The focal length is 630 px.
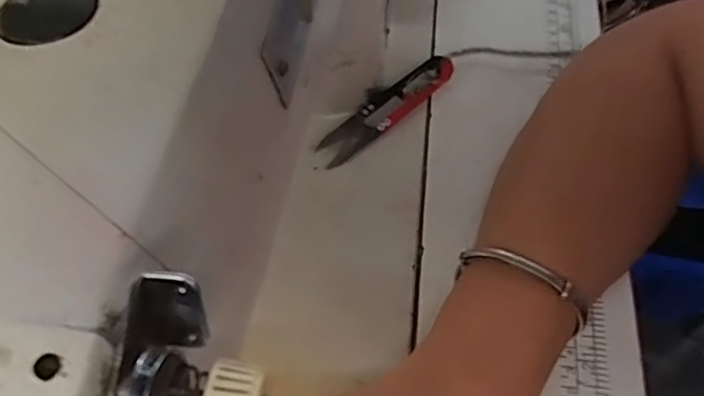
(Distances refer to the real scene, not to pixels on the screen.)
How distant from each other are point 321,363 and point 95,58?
221 mm

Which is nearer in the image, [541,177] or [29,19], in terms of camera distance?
[29,19]

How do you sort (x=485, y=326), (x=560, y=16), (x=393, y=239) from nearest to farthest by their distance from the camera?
(x=485, y=326), (x=393, y=239), (x=560, y=16)

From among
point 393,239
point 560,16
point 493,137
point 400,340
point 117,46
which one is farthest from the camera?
point 560,16

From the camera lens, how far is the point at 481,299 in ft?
0.921

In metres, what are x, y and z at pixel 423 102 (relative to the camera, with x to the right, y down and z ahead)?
(0.045, -0.061, 0.402)

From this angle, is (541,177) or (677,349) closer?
(541,177)

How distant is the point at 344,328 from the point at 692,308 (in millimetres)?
707

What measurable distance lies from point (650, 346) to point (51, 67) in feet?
3.679

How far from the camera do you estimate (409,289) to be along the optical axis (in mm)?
342

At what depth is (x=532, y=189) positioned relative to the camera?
34.9 centimetres

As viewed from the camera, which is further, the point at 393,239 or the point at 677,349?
the point at 677,349

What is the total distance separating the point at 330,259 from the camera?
0.345 metres

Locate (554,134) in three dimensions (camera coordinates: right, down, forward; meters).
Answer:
(0.105, -0.033, 0.329)

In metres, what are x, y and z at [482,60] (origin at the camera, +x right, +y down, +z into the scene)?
(0.086, -0.091, 0.416)

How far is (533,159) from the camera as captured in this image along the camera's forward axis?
0.339 meters

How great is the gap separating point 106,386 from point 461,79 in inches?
13.65

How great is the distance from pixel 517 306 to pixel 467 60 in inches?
7.71

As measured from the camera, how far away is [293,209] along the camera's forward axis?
350 millimetres

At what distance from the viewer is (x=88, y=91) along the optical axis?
12.7 cm

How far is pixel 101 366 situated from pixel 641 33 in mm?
311

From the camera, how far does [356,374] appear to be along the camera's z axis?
316 mm

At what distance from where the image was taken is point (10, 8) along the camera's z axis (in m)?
0.138
